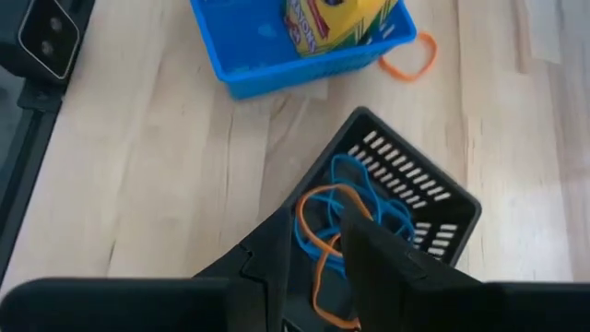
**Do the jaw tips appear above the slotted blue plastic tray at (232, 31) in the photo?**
No.

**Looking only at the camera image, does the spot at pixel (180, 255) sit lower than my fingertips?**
Yes.

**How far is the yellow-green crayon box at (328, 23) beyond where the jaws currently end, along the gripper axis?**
Approximately 13 centimeters.

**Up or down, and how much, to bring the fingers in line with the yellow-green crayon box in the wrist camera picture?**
Up: 8 centimeters.

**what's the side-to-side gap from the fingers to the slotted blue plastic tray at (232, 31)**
Left: 6 centimeters.

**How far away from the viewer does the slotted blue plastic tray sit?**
Approximately 25 centimeters.

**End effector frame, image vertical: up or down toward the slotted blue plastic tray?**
Up.

